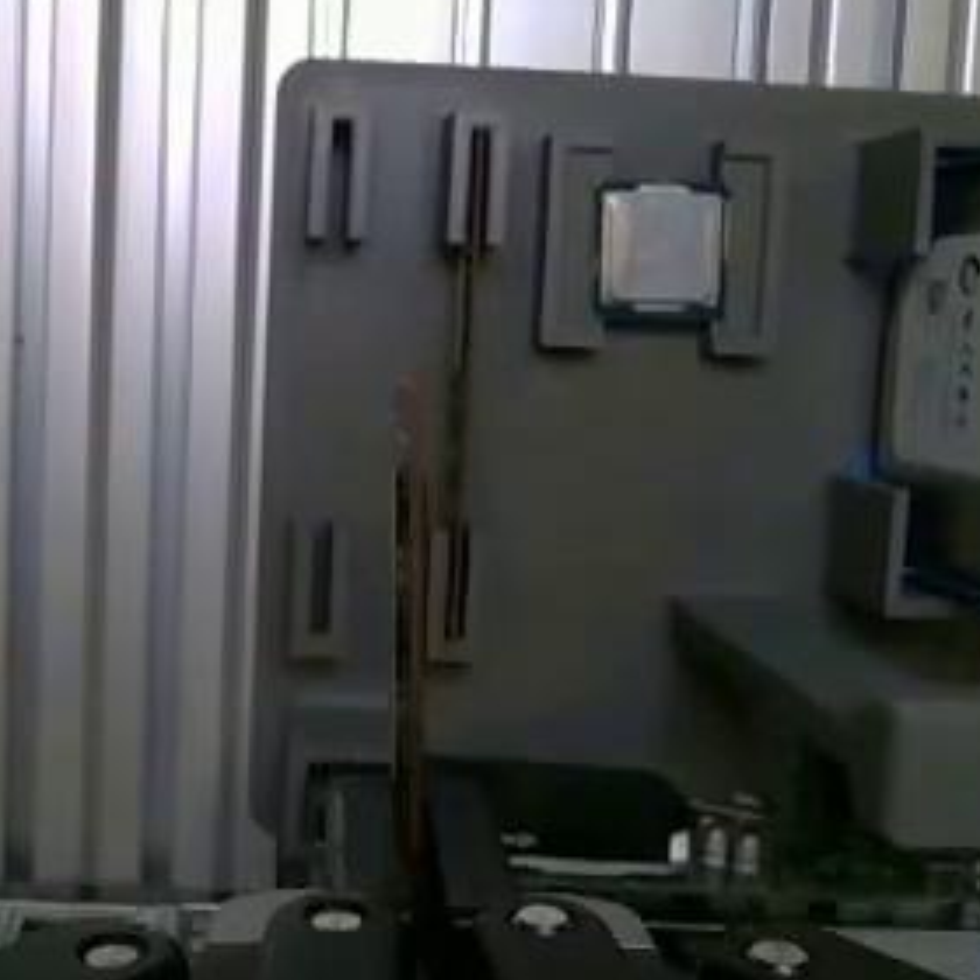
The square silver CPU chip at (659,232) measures 0.03 m across.
